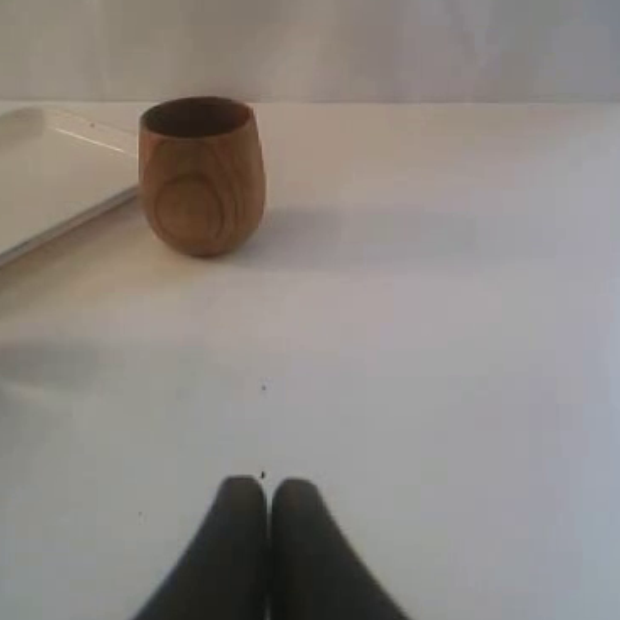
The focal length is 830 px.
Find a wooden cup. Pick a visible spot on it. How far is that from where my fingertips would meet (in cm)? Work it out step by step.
Where the fingertips would meet: at (267, 573), depth ≈ 12.0 cm
Wooden cup: at (200, 149), depth ≈ 45.7 cm
Ahead = object depth - fingertip depth = 45.7 - 12.0 = 33.7 cm
Right of the fingertips ≈ -3.2 cm
Down from the fingertips ≈ -13.8 cm
Total distance = √(ahead² + right² + down²) = √(33.7² + (-3.2)² + (-13.8)²) = 36.6 cm
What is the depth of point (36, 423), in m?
0.383
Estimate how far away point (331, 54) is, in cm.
68.5
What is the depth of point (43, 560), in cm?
31.8
